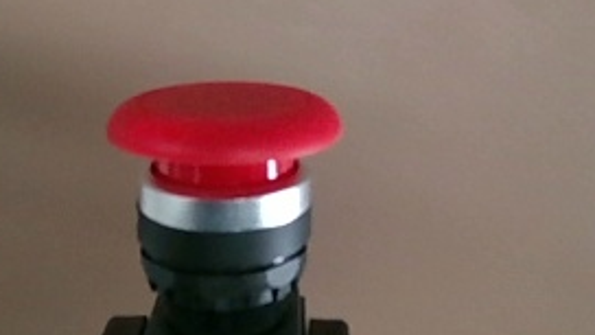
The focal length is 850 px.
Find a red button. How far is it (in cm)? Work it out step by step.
Location: (217, 139)
Opposite edges: (110, 139), (337, 139)
Apparent span = 337 - 110 = 227 px
Physical span ≈ 3.7 cm
Distance from the camera = focal length * physical span / apparent span = 850 * 3.7 / 227 = 13.9 cm
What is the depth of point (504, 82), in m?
0.455
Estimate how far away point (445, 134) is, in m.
0.455
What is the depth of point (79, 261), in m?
0.448
